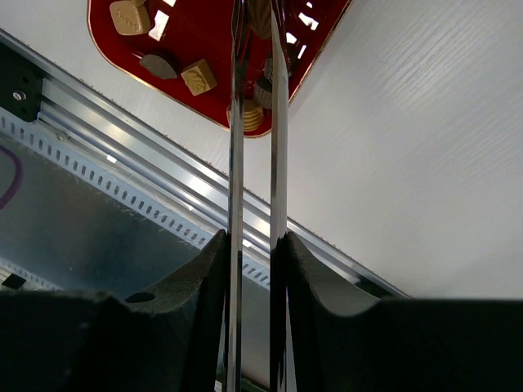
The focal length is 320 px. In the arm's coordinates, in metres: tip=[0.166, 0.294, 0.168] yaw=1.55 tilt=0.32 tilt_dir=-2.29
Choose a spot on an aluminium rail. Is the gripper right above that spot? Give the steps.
Aluminium rail: pixel (163, 163)
Where the gripper would land: (305, 106)
Gap right in the image ~ -0.145 m
Gap up in the image ~ -0.082 m
Image right, in the arm's axes = (cos(yaw), sin(yaw)) = (cos(1.55), sin(1.55)) = (0.021, 1.000)
Image up, in the arm's axes = (-sin(yaw), cos(yaw)) = (-1.000, 0.021)
Move = gap right * image right + gap up * image up = -0.145 * (0.021, 1.000) + (-0.082) * (-1.000, 0.021) = (0.079, -0.147) m
Target = tip + move = (0.166, 0.294) + (0.079, -0.147) = (0.245, 0.147) m
Length of the move = sqrt(0.079**2 + (-0.147)**2) = 0.167 m
Lined up (within 0.02 m)? 0.167 >= 0.02, so no
